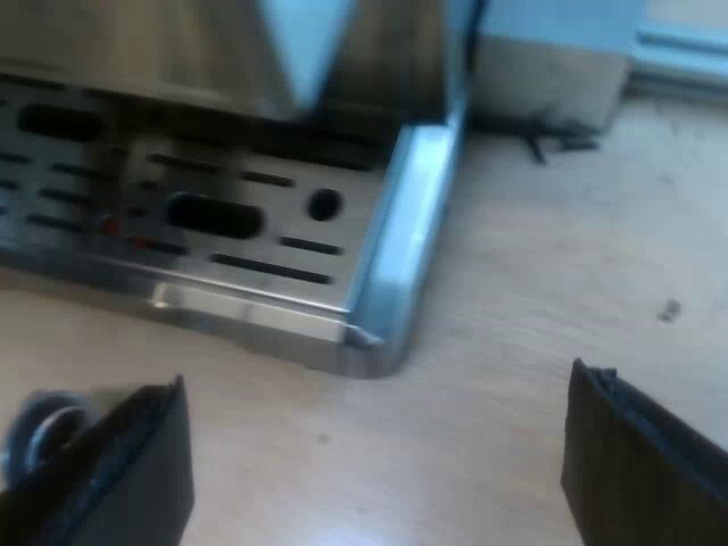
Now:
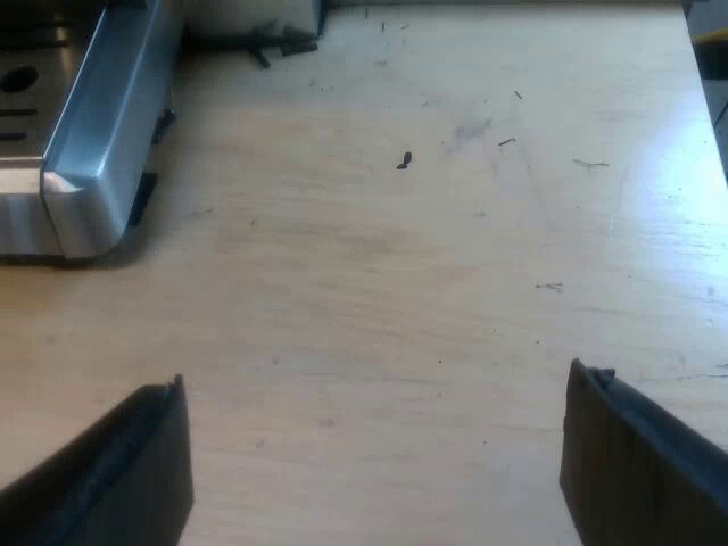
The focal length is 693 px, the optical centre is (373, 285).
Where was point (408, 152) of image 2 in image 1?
[673, 300]
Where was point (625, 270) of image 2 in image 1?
out of view
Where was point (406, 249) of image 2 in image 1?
hidden
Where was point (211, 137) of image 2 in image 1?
[477, 241]
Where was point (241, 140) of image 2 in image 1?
[507, 251]
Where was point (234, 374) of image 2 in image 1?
[480, 514]
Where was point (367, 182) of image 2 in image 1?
[629, 332]
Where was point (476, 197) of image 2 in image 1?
out of view
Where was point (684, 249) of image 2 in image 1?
out of view
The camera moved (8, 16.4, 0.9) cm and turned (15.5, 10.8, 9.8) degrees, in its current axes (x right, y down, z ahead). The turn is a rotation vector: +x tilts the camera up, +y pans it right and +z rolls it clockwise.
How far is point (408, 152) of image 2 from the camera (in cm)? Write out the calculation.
Same point in image 1: (673, 300)
Lens distortion: small
Corrected for the turn = (673, 300) rotated by (-15.5, -10.8, -9.8) degrees = (549, 446)
Parallax in y = 446 - 152 = 294 px
Pixels from centre = 446 - 285 = 161 px
Depth = (focal length * move down - pixels from centre * move ahead) / parallax = (693 * 16.4 - 161 * 0.9) / 294 = (11365.2 - 144.9) / 294 = 11220.3 / 294 = 38.2 cm
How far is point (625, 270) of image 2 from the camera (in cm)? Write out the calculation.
Same point in image 1: out of view, so can't triangulate
Depth by eye ~ 32.6 cm
